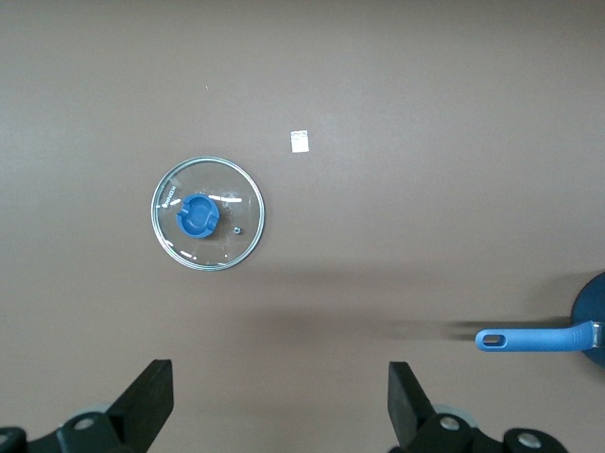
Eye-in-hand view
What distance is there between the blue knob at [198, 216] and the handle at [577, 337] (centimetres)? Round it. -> 52
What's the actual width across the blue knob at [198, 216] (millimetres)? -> 54
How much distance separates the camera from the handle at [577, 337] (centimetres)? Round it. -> 46
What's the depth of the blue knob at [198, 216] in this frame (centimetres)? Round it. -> 51
